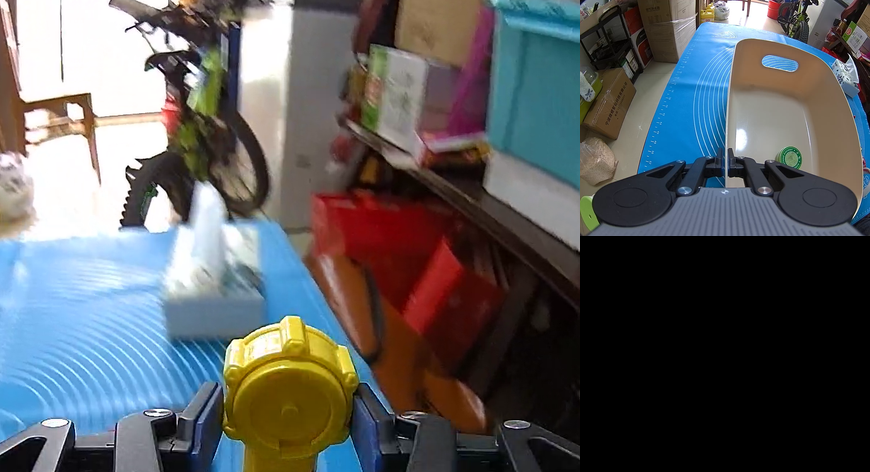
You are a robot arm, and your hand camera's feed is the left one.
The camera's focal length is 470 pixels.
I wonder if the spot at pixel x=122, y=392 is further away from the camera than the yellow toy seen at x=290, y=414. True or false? true
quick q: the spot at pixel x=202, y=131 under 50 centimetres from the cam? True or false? false
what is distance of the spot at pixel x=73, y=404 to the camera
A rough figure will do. 33 centimetres
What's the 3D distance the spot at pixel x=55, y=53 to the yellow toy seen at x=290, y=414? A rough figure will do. 320 centimetres
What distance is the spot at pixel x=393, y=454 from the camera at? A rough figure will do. 9 centimetres
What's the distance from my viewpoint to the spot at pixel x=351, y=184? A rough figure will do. 130 centimetres
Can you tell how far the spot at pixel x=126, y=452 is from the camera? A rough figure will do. 8 centimetres
